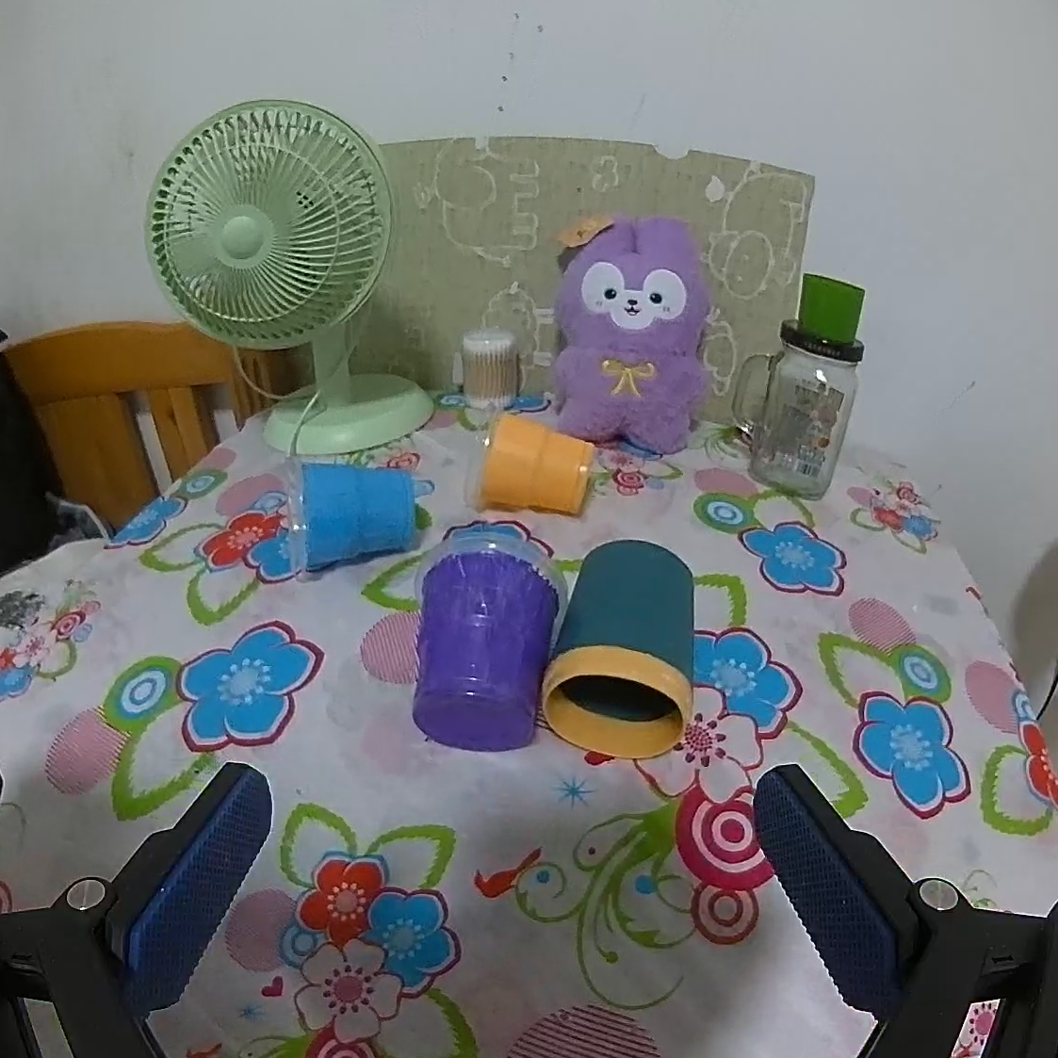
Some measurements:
Prompt: Turn the image upside down: which of the orange cup at x=533, y=463 or the purple cup at x=481, y=647 would now appear lower?
[a] the orange cup
[b] the purple cup
Response: a

Prompt: If the picture were rotated 90 degrees to the left, would the green desk fan at x=277, y=270 sit below or above the orange cup at x=533, y=463?
[a] above
[b] below
Response: b

Prompt: Along the camera's left-right direction, which way would the green desk fan at x=277, y=270 have to move to get closer to the orange cup at x=533, y=463: right or left?
[a] left
[b] right
Response: b

Prompt: Is the claim 'the orange cup at x=533, y=463 is nearer the camera than the purple cup at x=481, y=647' false?
[a] no
[b] yes
Response: b

